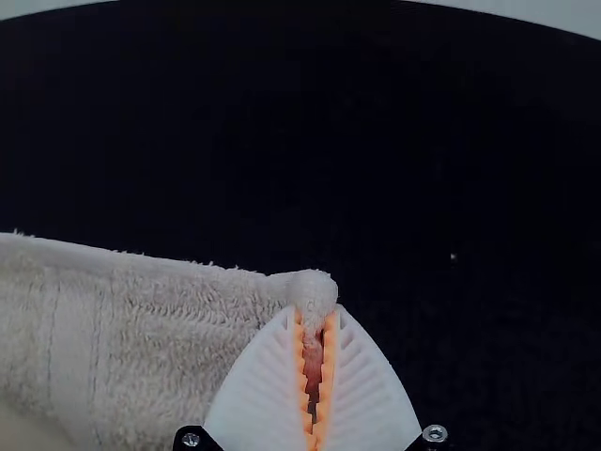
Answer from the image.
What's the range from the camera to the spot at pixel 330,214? Around 32.2 cm.
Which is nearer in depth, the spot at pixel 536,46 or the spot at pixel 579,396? Going with the spot at pixel 579,396.
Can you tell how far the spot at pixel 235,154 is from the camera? 36.1 cm, roughly.
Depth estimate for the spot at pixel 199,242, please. About 31.0 cm.
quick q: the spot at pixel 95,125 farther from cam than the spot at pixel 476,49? No
